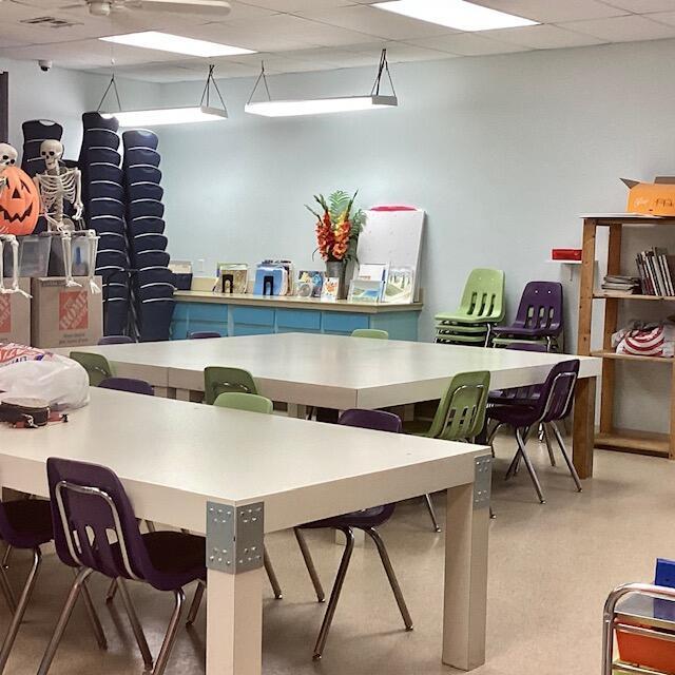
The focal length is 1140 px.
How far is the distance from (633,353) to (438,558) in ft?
11.2

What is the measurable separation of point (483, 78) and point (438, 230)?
1.32 m

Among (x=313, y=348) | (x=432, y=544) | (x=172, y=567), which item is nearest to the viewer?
(x=172, y=567)

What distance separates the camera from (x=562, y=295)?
898 cm

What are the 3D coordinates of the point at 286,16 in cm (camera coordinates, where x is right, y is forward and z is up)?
(-35, 774, 218)

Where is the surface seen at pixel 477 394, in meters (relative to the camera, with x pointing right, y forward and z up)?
(0.72, 5.86, -0.30)

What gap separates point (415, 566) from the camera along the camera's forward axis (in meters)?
5.18

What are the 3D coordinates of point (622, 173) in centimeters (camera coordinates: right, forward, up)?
(216, 862, 124)

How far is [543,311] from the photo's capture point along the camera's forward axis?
902 cm

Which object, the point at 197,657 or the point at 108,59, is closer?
the point at 197,657

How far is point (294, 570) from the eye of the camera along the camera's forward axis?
5059mm

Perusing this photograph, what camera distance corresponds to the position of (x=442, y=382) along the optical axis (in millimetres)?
5910

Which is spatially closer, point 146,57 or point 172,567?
point 172,567

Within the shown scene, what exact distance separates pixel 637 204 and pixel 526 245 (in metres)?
1.38

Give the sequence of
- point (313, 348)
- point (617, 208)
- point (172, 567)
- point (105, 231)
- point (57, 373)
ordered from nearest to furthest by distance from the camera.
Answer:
point (172, 567) < point (57, 373) < point (313, 348) < point (617, 208) < point (105, 231)

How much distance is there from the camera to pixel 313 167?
1052cm

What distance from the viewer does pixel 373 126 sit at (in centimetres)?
1006

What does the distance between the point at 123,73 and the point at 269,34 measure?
2.99m

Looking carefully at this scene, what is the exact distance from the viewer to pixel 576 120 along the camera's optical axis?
8.84 m

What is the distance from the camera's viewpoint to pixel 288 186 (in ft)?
35.2

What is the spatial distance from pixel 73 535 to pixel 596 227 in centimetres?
591

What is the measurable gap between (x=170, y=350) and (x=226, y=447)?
3.20 metres

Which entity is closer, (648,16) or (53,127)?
(648,16)
